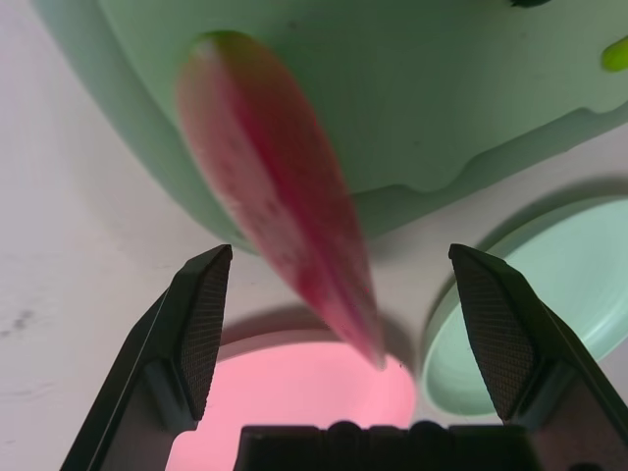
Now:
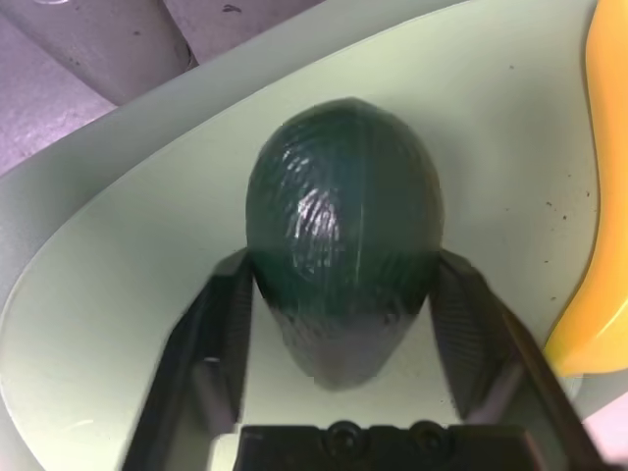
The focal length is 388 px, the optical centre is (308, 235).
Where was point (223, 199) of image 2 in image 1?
out of view
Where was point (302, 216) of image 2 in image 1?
out of view
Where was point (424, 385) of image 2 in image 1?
[524, 59]
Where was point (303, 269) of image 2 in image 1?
moved
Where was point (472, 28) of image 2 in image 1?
out of view
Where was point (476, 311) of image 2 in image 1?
on the gripper
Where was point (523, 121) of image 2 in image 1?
out of view
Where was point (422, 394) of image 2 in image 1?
[518, 70]
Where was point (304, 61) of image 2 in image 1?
out of view
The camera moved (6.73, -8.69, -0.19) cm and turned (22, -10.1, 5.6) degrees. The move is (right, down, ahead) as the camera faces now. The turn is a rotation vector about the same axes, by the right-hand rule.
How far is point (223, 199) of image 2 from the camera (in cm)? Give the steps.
In image 1: out of view, so can't triangulate
Estimated depth ≈ 14.5 cm
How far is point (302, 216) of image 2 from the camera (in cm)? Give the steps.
In image 1: out of view, so can't triangulate
Estimated depth ≈ 9.6 cm
